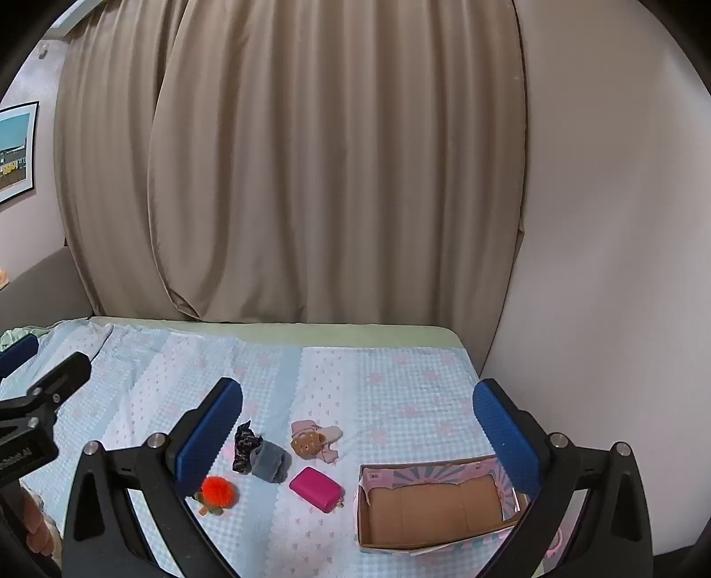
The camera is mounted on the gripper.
Q1. From the viewpoint of this shot, is the spot at pixel <444, 200> under 40 centimetres away? True or false?
A1. False.

Q2. depth from camera for the spot at pixel <259, 391>
Give it in centimeters. Tell me briefly.
A2. Roughly 68.1 centimetres.

Q3. dist the spot at pixel <320, 372> to the spot at pixel <258, 351>? Give it in centimeters. Tell me briefly.
A3. Roughly 21.9 centimetres in a straight line.

Q4. Estimate the camera's range to the spot at pixel <143, 166>. Give it in centimeters. Tell me briefly.
A4. Around 65.9 centimetres.

Q5. What is the distance between the camera and the spot at pixel <320, 372>? Give it in centimeters. Tell me briefly.
A5. About 75.3 centimetres.

Q6. In three-dimensional space, how far apart are the spot at pixel <206, 171> and the spot at pixel <259, 391>? Give it in centimeters. Tell me briefly.
A6. Approximately 68.2 centimetres.

